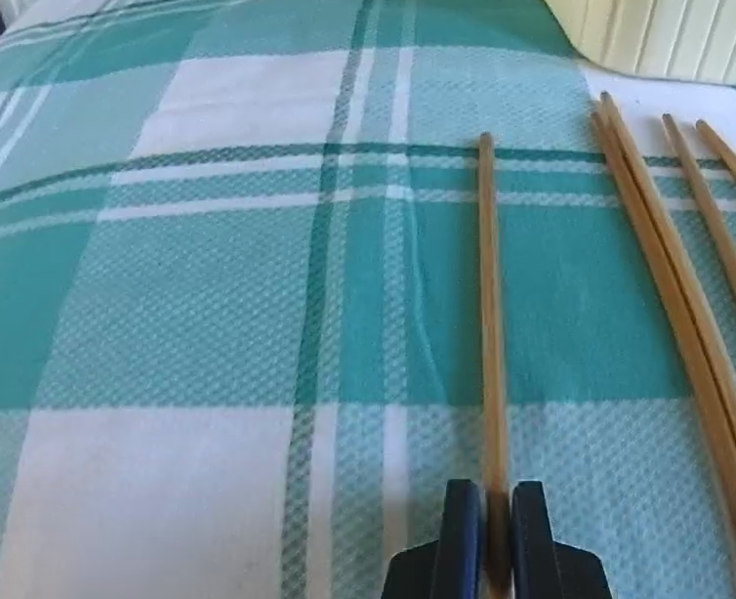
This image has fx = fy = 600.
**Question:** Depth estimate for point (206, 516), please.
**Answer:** approximately 12.7 cm

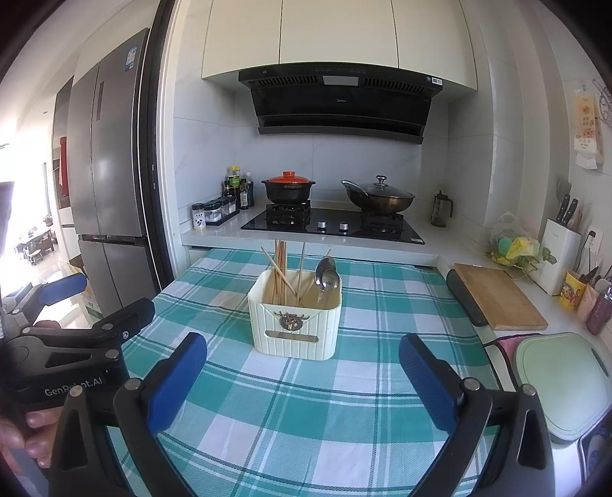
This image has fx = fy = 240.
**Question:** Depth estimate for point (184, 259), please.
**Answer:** approximately 94.5 cm

